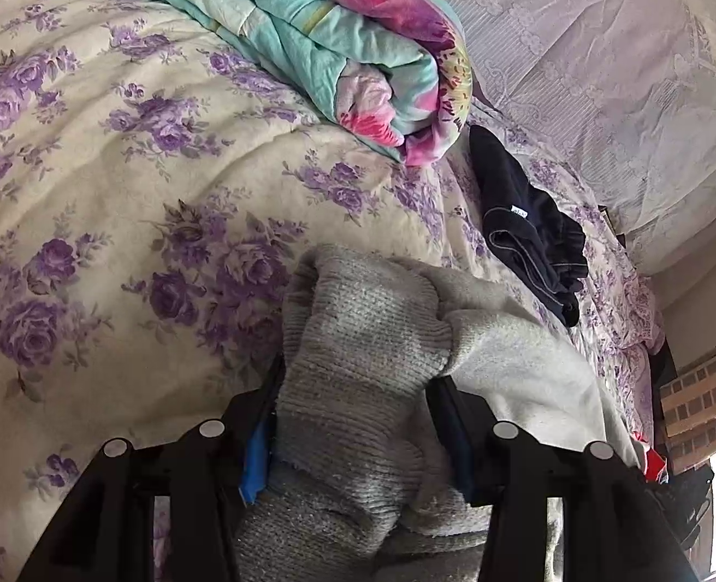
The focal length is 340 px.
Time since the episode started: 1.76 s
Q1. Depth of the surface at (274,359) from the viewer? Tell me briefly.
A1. Maybe 11.3 centimetres.

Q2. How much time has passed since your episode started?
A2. 1.76 s have passed since the episode started.

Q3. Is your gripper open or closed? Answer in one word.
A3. Open

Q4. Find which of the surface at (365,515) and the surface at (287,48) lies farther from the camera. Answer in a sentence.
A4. I'd go with the surface at (287,48).

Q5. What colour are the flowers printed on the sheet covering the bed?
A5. Purple

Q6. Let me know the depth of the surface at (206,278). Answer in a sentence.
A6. The camera is 11.4 centimetres from the surface at (206,278).

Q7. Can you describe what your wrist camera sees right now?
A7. My two black gripper fingers are around a grey knitted piece of fabric lying on a bed with a floral sheet. A rolled-up, brightly coloured floral cover and a folded dark garment lie further back. Pale, patterned fabric hangs along the upper right.

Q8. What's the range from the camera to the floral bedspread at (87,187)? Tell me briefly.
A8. Somewhere near 8.9 centimetres.

